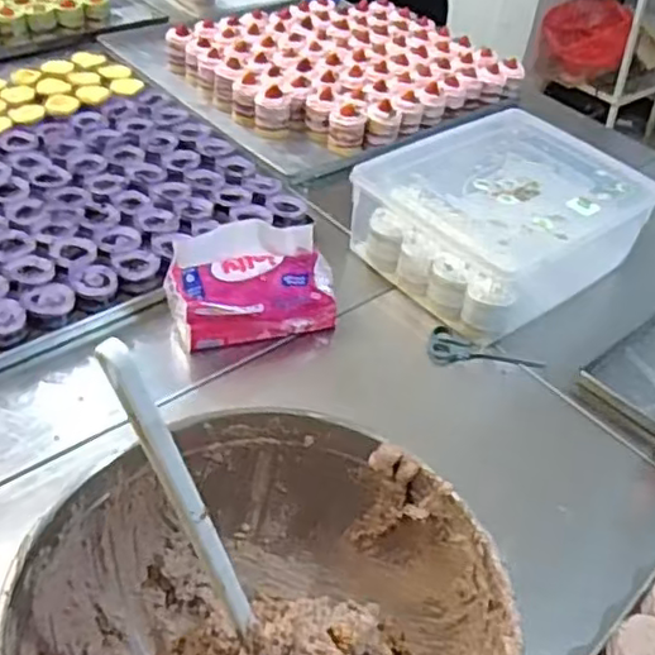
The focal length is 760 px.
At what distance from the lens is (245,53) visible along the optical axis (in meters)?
1.359

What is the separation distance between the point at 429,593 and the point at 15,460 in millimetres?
433

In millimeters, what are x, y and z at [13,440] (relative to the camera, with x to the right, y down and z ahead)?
(-324, 117, 785)

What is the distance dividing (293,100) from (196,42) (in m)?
0.251

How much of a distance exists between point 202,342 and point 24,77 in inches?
26.88

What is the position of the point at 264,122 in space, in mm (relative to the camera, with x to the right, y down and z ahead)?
(-106, -349, 1289)

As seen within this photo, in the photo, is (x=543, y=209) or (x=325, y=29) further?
(x=325, y=29)

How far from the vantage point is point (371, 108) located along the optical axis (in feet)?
4.112

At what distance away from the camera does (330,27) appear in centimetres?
150.0

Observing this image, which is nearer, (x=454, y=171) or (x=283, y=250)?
(x=283, y=250)

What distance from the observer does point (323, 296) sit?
3.052 ft

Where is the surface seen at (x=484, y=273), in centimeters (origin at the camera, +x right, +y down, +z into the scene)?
(19.2, -6.6, 92.4)

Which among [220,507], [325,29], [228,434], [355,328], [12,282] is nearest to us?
[228,434]

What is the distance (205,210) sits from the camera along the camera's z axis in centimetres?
104.3

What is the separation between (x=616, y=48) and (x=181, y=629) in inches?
99.28

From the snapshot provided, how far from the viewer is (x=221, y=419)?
0.605 m

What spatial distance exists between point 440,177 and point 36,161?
22.81 inches

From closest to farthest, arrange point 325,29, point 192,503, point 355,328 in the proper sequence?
point 192,503 → point 355,328 → point 325,29

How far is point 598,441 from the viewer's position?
34.04 inches

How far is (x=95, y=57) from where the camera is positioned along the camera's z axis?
1334mm

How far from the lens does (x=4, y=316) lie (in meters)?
0.866

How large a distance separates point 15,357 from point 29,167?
1.152ft

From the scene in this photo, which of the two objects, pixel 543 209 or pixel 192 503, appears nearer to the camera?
pixel 192 503
